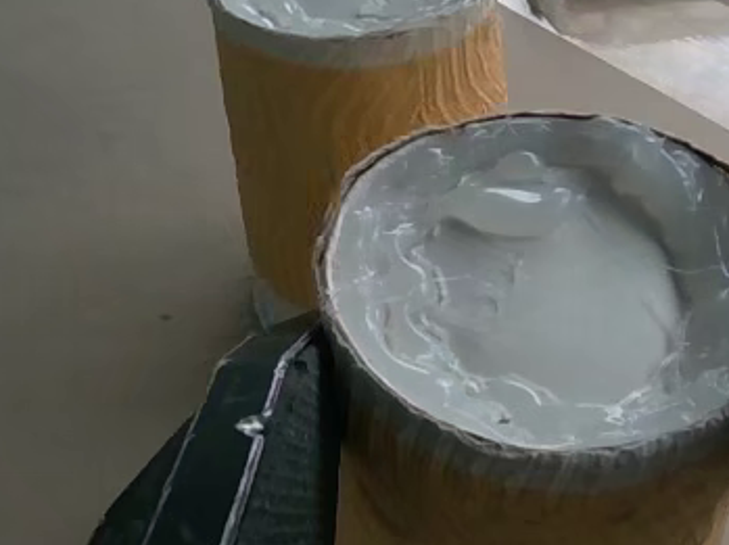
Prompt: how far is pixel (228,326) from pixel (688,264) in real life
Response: ~13.5 centimeters

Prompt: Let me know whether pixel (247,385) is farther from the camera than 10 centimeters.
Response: nope

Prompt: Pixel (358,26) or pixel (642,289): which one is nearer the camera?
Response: pixel (642,289)

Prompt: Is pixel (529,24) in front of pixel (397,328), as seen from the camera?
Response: nope

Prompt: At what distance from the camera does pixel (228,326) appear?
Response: ~20.7 centimeters

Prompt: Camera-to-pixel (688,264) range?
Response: ~9.3 centimeters

